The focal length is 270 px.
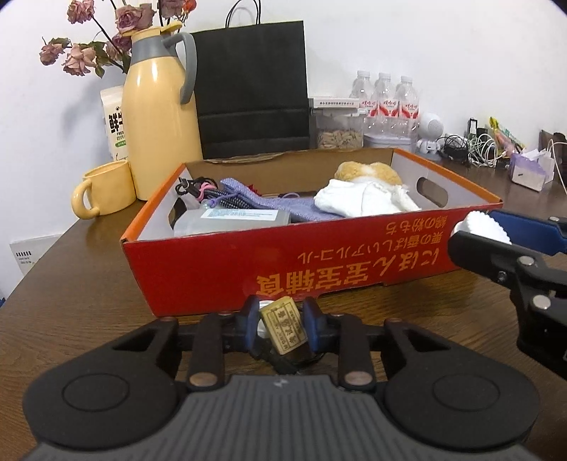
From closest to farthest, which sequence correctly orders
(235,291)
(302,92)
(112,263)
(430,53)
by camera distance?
(235,291), (112,263), (302,92), (430,53)

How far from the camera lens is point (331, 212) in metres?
0.236

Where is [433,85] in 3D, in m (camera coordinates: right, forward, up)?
(0.440, 0.586, 0.440)

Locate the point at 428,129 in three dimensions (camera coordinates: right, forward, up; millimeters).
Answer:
(395, 593, 288)

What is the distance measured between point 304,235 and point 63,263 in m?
0.325

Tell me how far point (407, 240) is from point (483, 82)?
86.0 centimetres

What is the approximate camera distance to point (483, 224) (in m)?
0.115

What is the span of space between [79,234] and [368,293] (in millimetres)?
418

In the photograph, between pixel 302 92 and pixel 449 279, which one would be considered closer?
pixel 449 279

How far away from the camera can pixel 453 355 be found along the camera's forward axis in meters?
0.060

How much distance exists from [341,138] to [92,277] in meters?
0.515

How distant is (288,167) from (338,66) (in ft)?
1.325

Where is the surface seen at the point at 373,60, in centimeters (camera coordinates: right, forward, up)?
(24.1, 55.3, 46.3)

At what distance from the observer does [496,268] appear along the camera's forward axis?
0.289 feet

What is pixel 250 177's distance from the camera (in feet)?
1.220

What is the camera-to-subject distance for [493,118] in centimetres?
60.3

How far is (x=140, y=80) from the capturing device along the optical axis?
329 mm

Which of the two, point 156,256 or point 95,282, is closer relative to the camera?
point 156,256

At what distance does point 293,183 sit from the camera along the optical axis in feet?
1.262

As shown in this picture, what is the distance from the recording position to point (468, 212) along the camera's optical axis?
0.591ft

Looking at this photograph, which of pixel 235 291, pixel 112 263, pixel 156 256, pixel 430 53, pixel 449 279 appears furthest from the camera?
pixel 430 53

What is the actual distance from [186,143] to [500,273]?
0.447 m

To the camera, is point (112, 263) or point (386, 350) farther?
point (112, 263)
